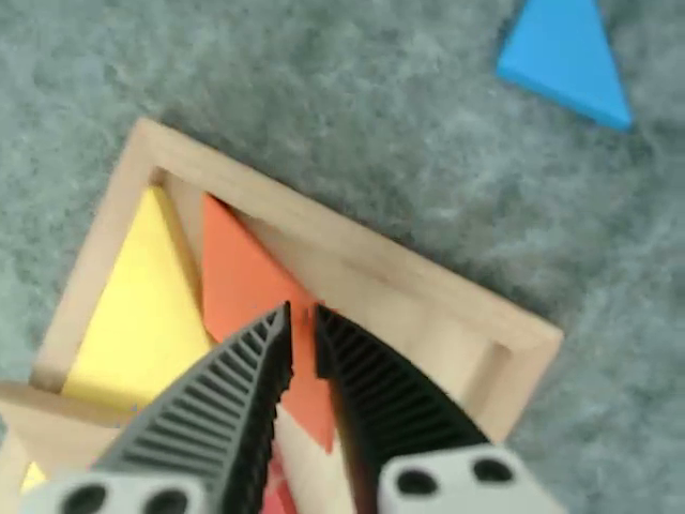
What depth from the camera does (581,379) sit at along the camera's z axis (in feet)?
0.393

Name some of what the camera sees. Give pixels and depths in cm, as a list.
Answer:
- square wooden tray [353, 251]: 11.6 cm
- light blue triangle [566, 54]: 10.6 cm

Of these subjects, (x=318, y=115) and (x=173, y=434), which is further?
(x=318, y=115)

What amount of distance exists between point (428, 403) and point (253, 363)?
3.6cm

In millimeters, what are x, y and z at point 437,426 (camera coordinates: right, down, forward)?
(18, 31, 85)

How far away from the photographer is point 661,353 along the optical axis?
0.384 ft

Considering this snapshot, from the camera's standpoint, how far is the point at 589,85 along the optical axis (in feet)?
0.349

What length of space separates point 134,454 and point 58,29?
0.347ft

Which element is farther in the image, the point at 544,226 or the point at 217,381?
the point at 544,226

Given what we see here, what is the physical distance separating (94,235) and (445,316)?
0.088 meters

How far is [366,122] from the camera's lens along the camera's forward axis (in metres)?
0.120

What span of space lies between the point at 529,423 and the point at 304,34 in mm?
111

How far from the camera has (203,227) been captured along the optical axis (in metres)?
0.118

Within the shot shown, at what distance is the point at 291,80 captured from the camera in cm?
12.0

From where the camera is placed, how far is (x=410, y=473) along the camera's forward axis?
7.2 centimetres

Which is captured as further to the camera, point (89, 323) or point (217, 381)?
point (89, 323)

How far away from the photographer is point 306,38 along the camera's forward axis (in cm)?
11.8

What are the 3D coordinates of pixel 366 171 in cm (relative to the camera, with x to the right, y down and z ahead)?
(0.9, -2.0, 12.2)
